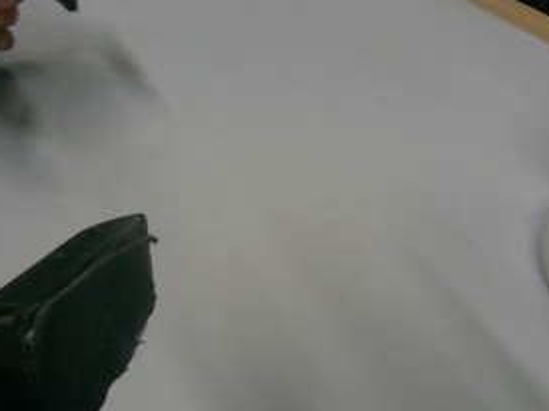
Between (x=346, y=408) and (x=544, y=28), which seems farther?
(x=544, y=28)

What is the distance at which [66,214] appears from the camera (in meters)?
0.27

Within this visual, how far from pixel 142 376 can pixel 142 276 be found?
0.14 meters

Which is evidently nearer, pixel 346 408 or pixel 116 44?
pixel 346 408

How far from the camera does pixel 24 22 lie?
1.446 ft

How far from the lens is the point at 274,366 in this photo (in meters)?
0.20

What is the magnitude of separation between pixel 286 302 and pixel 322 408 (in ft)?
0.18

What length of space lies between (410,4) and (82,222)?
1.281 ft

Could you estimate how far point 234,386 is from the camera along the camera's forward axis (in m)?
0.20

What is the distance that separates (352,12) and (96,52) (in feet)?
0.82

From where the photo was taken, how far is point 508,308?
21.4cm

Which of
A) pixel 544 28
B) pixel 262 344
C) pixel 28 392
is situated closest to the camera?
pixel 28 392

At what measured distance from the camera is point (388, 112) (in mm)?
329

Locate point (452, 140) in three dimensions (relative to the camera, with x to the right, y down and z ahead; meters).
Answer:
(0.129, -0.047, 0.304)

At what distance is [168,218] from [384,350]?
145 millimetres

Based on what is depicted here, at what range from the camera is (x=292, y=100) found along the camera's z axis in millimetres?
342

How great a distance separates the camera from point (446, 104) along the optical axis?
0.33 metres

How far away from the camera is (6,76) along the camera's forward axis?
37.7 cm

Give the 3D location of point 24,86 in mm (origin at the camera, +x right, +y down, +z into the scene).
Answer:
(-198, -95, 366)

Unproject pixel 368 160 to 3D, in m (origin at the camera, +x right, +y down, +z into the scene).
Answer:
(0.065, -0.031, 0.293)

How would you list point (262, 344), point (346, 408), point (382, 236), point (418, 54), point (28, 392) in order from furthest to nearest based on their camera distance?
point (418, 54) > point (382, 236) > point (262, 344) > point (346, 408) > point (28, 392)

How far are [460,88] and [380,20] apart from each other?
13.0 cm

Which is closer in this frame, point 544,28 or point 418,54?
point 418,54
